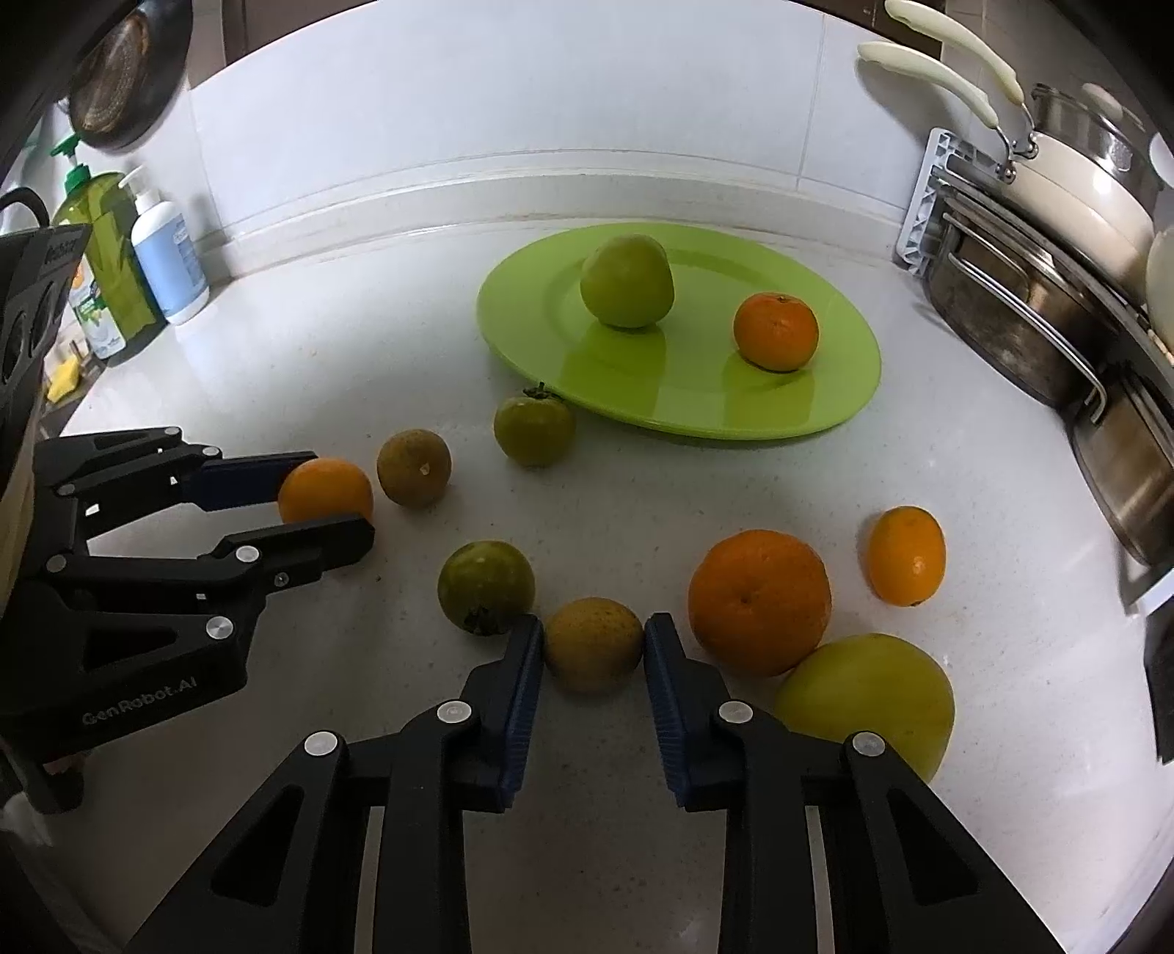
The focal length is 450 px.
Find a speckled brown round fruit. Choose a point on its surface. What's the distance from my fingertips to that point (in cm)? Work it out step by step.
Where the fingertips would meet: at (597, 628), depth ≈ 12.9 cm
Speckled brown round fruit: at (413, 465), depth ≈ 14.7 cm
Forward = object depth - fingertip depth = 14.7 - 12.9 = 1.8 cm
Right of the fingertips ≈ -6.3 cm
Down from the fingertips ≈ -5.0 cm
Distance = sqrt(forward^2 + right^2 + down^2) = sqrt(1.8^2 + (-6.3)^2 + (-5.0)^2) = 8.2 cm
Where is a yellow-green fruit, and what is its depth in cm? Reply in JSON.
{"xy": [593, 647], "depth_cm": 11.1}
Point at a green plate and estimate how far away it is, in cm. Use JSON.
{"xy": [679, 376], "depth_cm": 20.0}
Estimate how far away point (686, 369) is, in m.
0.20
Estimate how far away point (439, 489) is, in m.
0.16
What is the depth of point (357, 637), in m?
0.13
